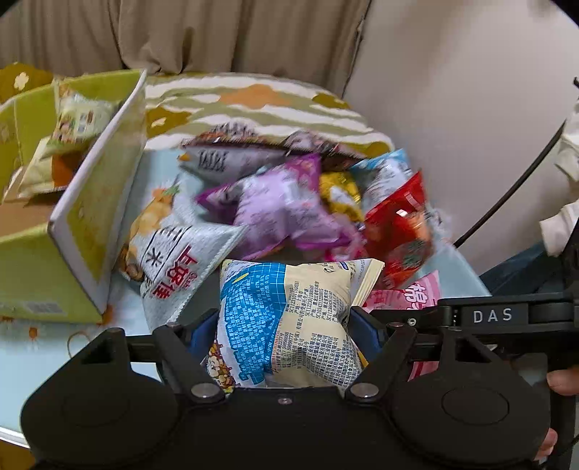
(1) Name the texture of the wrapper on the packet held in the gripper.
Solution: shiny and crinkled
(2) How far apart, point to point, are the green carton @ (83, 217) and the spot at pixel (430, 199) in centimetres?
Solution: ~105.4 centimeters
(3) What's the distance from my viewpoint to the spot at pixel (397, 407) in centimetres?
Solution: ~5.2 centimeters
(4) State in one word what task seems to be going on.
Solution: Packing
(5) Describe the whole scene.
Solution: A black gripper holds a crinkly wrapped packet in blue, white and tan above a light blue surface. Behind it is a pile of shiny packets in silver, purple, red and other colours, with an open yellow-green box on the left. Patterned fabric and a beige curtain are in the background.
